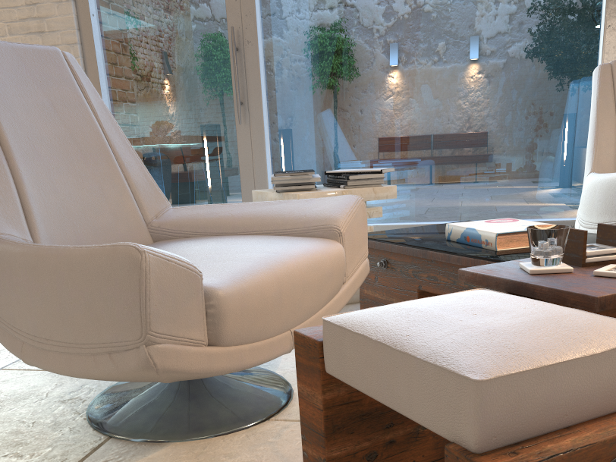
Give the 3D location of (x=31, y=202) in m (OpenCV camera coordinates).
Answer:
(-0.72, -0.07, 1.80)

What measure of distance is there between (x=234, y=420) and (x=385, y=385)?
0.81 m

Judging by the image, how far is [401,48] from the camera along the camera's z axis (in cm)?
389

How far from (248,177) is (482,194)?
1.37 metres

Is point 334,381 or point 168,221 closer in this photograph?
point 334,381

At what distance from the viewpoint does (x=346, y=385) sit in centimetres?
115

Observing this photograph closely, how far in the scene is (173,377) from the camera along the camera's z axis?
1307 millimetres

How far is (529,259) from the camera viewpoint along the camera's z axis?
1.64 meters

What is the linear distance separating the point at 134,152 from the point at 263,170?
192 cm

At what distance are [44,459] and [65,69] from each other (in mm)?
1165

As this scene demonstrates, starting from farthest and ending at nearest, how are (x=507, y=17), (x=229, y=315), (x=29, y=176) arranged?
(x=507, y=17) → (x=29, y=176) → (x=229, y=315)

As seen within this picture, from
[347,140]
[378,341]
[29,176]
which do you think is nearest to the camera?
[378,341]

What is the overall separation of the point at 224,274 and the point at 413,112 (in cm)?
266

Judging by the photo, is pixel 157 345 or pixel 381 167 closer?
pixel 157 345

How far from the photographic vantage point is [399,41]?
3887mm

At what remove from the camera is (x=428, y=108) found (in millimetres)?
3891

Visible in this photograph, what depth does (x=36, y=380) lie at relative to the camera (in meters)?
2.12

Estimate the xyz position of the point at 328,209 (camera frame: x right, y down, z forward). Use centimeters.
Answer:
(6, -6, 198)

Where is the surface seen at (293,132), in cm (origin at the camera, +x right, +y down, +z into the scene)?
(-9, -56, 409)

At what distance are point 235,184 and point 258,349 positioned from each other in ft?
9.04

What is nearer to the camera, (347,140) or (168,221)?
(168,221)

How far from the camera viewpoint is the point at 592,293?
1.24m

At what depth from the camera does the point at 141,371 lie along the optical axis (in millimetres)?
1233
